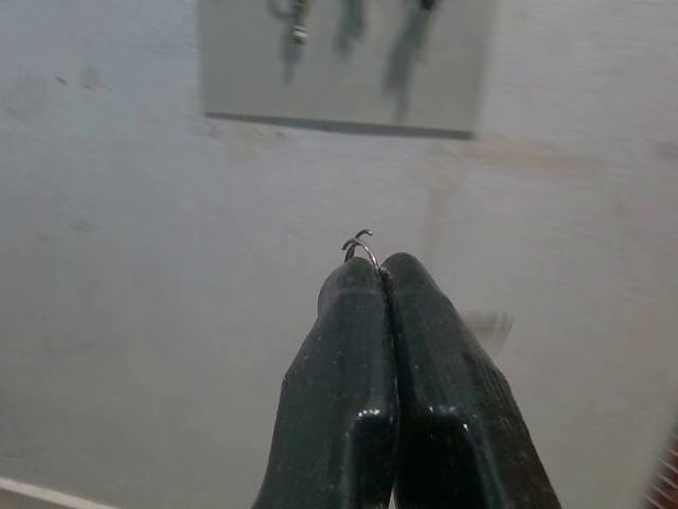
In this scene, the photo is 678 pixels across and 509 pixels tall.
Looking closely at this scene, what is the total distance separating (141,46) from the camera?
46.3cm

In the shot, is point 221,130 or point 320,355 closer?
point 320,355

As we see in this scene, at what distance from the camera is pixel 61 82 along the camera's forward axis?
504 mm

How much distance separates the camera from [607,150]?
0.386m

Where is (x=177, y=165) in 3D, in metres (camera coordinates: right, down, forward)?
(-0.190, -0.098, 0.503)

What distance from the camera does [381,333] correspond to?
0.068m

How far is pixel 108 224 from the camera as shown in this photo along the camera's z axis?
0.558 meters

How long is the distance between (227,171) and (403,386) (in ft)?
1.508

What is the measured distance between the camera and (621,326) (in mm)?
438

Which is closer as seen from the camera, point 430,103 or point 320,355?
point 320,355

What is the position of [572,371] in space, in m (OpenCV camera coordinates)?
(0.254, 0.133, 0.467)

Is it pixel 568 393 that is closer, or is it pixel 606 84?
pixel 606 84

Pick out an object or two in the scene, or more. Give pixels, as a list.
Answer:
- thin metal key ring (357, 242)

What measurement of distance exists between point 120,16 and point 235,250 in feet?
0.921

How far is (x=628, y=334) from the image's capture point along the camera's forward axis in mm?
439

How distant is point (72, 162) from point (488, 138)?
49.6 cm

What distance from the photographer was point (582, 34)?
0.360m

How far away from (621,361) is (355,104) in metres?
0.383
